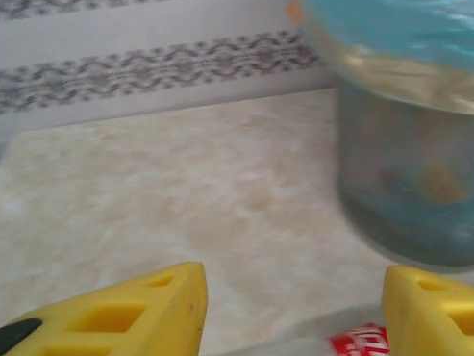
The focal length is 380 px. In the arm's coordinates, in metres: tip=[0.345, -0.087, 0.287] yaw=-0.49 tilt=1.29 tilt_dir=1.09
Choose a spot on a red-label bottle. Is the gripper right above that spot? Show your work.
Red-label bottle: pixel (361, 348)
Spot straight below the gripper: below the picture
Error right in the picture ≈ 0.045 m
Error up in the picture ≈ 0.058 m
Picture right, in the arm's axes = (cos(yaw), sin(yaw)) = (cos(-0.49), sin(-0.49)) = (0.882, -0.471)
Picture up, in the arm's axes = (-sin(yaw), cos(yaw)) = (0.471, 0.882)
Move = error right × picture right + error up × picture up = 0.045 × (0.882, -0.471) + 0.058 × (0.471, 0.882) = (0.067, 0.030) m
Goal = tip + move = (0.345, -0.087) + (0.067, 0.030) = (0.412, -0.057) m
Length of the move = √(0.067² + 0.030²) = 0.073 m
Lined up (within 0.02 m)? 0.073 ≥ 0.02, so no
